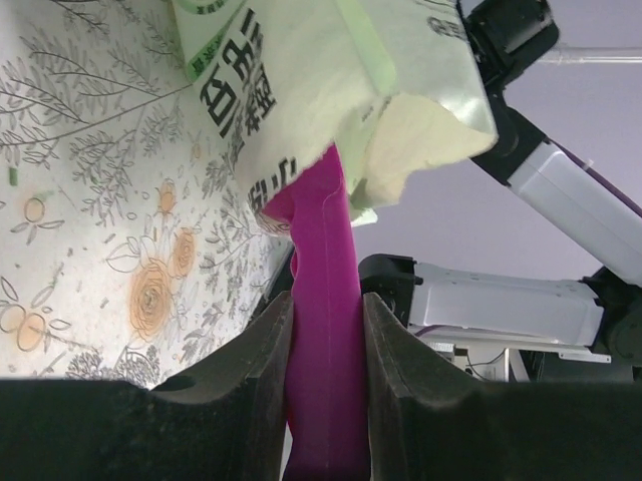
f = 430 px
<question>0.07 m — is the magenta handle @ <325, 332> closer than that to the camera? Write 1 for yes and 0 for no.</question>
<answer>0</answer>
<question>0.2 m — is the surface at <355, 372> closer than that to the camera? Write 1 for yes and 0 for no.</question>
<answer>1</answer>
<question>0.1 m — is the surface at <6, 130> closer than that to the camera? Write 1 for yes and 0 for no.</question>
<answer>0</answer>
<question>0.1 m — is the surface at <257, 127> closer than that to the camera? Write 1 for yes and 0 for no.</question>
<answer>0</answer>
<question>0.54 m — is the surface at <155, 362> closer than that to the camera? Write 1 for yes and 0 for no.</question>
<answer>1</answer>
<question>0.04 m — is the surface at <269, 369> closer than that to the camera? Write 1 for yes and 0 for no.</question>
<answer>0</answer>
